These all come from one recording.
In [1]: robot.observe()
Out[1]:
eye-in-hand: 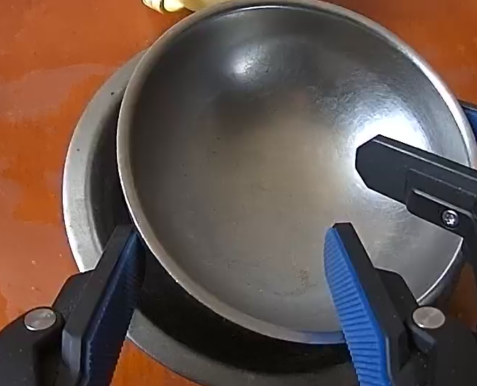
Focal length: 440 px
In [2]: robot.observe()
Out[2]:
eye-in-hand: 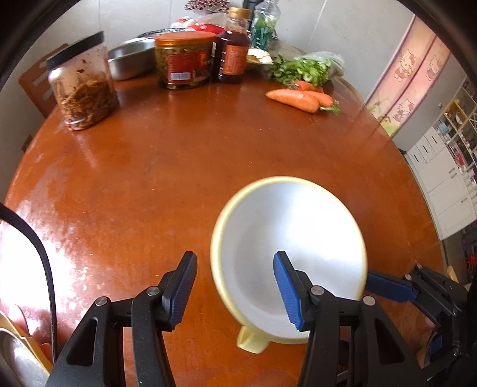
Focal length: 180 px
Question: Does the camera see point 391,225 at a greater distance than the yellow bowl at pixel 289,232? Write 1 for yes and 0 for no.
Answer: 1

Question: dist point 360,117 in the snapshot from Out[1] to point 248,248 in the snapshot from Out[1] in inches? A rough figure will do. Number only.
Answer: 3

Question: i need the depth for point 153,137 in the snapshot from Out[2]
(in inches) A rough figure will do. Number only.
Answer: 7

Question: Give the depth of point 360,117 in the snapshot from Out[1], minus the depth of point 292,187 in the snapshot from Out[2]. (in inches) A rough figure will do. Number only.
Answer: 1

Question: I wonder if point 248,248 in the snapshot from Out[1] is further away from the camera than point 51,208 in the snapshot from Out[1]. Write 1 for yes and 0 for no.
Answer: 0

